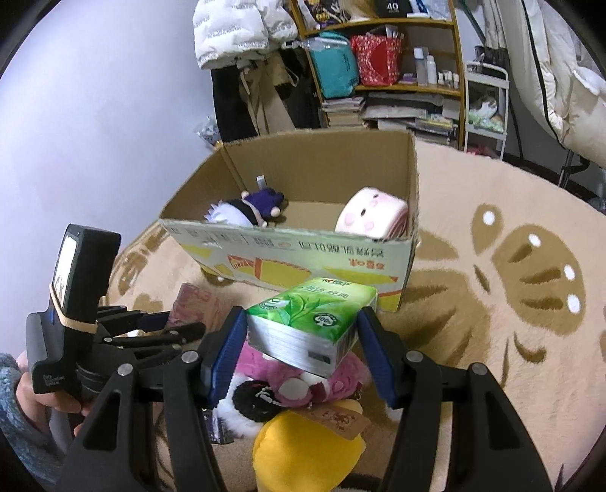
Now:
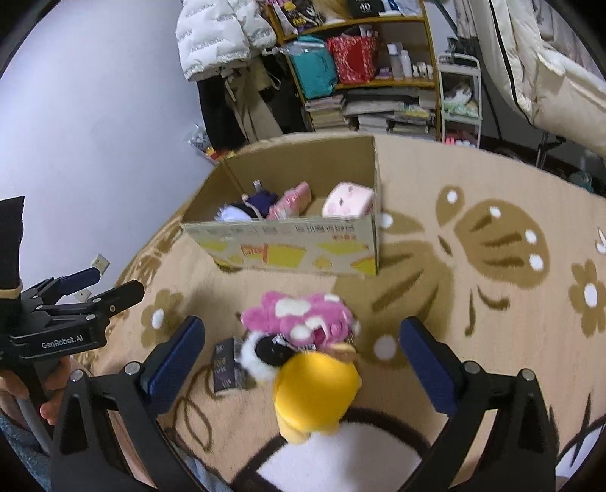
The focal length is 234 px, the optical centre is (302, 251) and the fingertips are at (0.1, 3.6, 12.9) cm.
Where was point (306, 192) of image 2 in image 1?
[320, 195]
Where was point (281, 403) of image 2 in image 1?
[260, 462]
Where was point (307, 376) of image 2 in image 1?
[297, 435]
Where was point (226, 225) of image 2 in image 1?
[209, 229]
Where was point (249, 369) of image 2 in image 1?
[224, 421]
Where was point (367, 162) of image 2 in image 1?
[401, 164]
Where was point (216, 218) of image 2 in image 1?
[206, 216]
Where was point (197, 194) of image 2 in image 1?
[185, 184]
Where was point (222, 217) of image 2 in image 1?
[212, 217]
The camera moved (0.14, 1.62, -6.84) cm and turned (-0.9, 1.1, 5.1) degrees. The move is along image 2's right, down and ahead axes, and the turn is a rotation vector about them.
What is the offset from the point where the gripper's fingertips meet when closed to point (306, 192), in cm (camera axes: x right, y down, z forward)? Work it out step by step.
Match in image 1: (320, 195)
Lens distortion: small
Corrected for the turn = (320, 195) rotated by (0.9, -1.1, -5.1) degrees = (310, 190)
Shift in x = 310 - 306 = 4 px, too small to triangulate
Estimated depth ≈ 34.9 cm
Right of the camera ≈ 0.7 cm
Down from the camera ≈ -9.0 cm
From the fingertips = (right, down, depth) - fingertips = (0.7, -9.0, 34.9) - (0.1, 3.6, 12.9) = (0.6, -12.6, 22.0) cm
Would closing now pinch that exact spot? no
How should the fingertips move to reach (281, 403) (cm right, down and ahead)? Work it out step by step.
Match in image 1: (260, 462)
Lens distortion: too large to triangulate
Estimated depth ≈ 18.4 cm
Right of the camera ≈ -1.9 cm
Down from the camera ≈ 14.2 cm
From the fingertips = (right, down, depth) - fingertips = (-1.9, 14.2, 18.4) - (0.1, 3.6, 12.9) = (-2.0, 10.6, 5.5) cm
Would closing now pinch that exact spot? no
